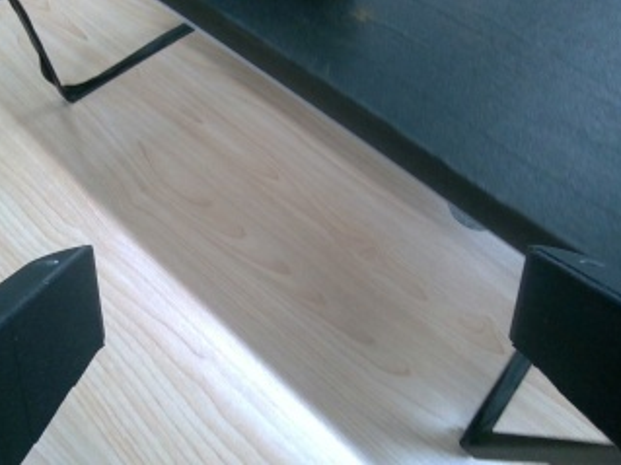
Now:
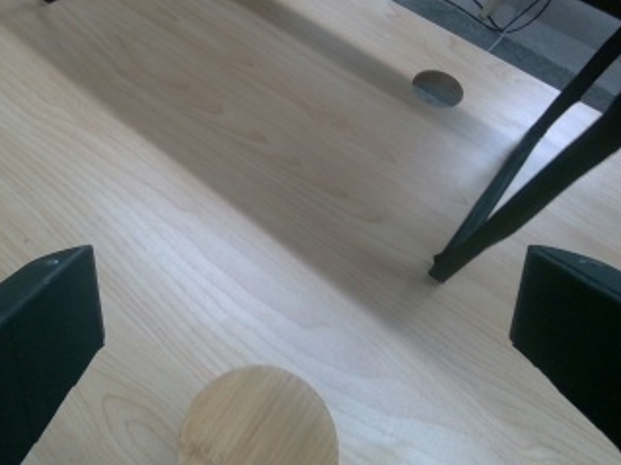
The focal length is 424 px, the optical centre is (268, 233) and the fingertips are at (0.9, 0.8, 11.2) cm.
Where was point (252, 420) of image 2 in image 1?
out of view
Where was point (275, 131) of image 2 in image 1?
[299, 260]
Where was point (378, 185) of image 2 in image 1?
[407, 329]
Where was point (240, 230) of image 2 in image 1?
[259, 383]
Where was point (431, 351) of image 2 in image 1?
out of view
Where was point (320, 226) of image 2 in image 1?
[343, 380]
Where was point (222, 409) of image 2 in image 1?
out of view
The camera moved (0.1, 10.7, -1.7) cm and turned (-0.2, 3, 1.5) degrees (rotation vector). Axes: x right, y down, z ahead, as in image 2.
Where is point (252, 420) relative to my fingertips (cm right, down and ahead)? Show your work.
Match in image 1: out of view, so can't triangulate
Estimated depth ≈ 17.4 cm
Right of the camera = (x - centre x) × depth / focal length = (252 - 268) × 17.4 / 424 = -0.7 cm
Down from the camera = (y - centre y) × depth / focal length = (420 - 233) × 17.4 / 424 = 7.7 cm
From the fingertips = (right, down, depth) - fingertips = (-0.7, 7.7, 17.4) - (0.9, 0.8, 11.2) = (-1.6, 6.9, 6.2) cm
If I closed now, would that point be between the fingertips? no
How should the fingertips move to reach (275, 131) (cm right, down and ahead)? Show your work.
Match in image 1: (299, 260)
Lens distortion: small
Without the rotation = (299, 260) rotated by (0.2, -3, -1.5) degrees = (277, 258)
Shift in y = 258 - 131 = 127 px
Pixels from centre = 258 - 233 = 25 px
Depth = (focal length × move down - pixels from centre × move ahead) / shift = (424 × 10.7 - 25 × (-1.7)) / 127 = (4536.8 - (-42.5)) / 127 = 4579.3 / 127 = 36.1 cm
Right of the camera = (x - centre x) × depth / focal length = (275 - 268) × 36.1 / 424 = 0.6 cm
Down from the camera = (y - centre y) × depth / focal length = (131 - 233) × 36.1 / 424 = -8.7 cm
From the fingertips = (right, down, depth) - fingertips = (0.6, -8.7, 36.1) - (0.9, 0.8, 11.2) = (-0.3, -9.5, 24.9) cm
If I closed now, would that point be between the fingertips? no
